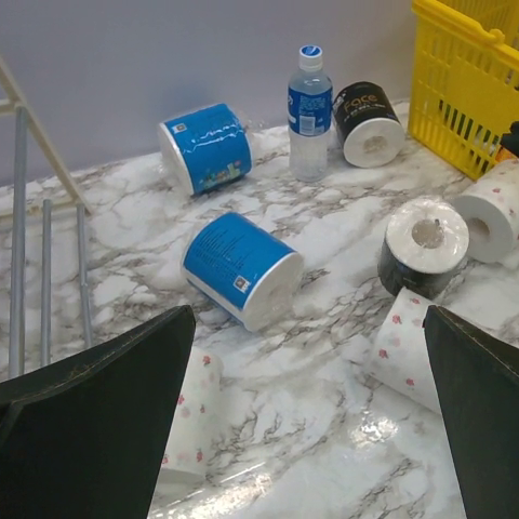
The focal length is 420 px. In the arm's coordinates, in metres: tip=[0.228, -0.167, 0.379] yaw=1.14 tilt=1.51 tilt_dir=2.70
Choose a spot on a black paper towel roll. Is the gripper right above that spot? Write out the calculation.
Black paper towel roll: at (425, 240)
Where the gripper would land: (294, 488)
Error right in the image ≈ 0.146 m
Error up in the image ≈ 0.250 m
Image right, in the arm's axes = (cos(yaw), sin(yaw)) = (cos(1.14), sin(1.14)) = (0.418, 0.909)
Image up, in the arm's axes = (-sin(yaw), cos(yaw)) = (-0.909, 0.418)
Move = error right × image right + error up × image up = 0.146 × (0.418, 0.909) + 0.250 × (-0.909, 0.418) = (-0.166, 0.237) m
New position = tip + move = (0.228, -0.167) + (-0.166, 0.237) = (0.062, 0.070) m
Distance to move = √((-0.166)² + 0.237²) = 0.289 m
Lined up (within 0.02 m)? 0.289 ≥ 0.02, so no
